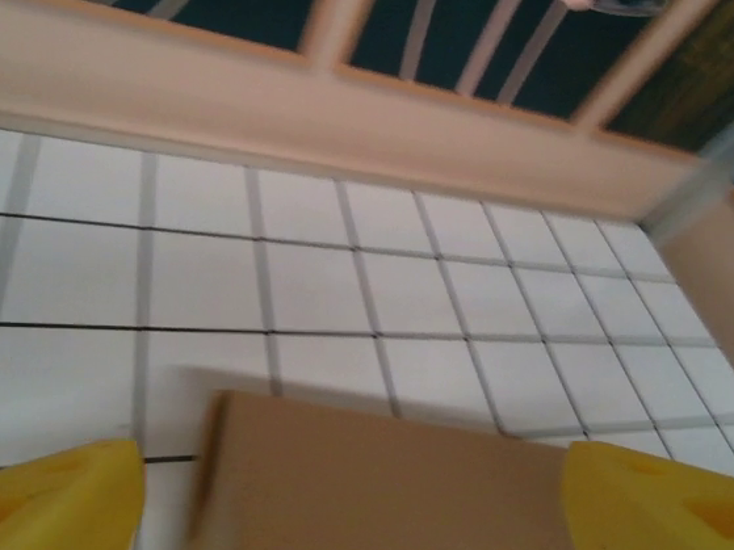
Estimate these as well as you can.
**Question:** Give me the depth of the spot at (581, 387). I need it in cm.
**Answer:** 53.7

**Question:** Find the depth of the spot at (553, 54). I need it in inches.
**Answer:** 22.0

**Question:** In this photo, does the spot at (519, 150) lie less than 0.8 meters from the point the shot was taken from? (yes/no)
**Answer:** Yes.

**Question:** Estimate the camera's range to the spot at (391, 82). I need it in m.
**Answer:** 0.542

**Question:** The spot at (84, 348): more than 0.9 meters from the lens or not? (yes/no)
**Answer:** No.

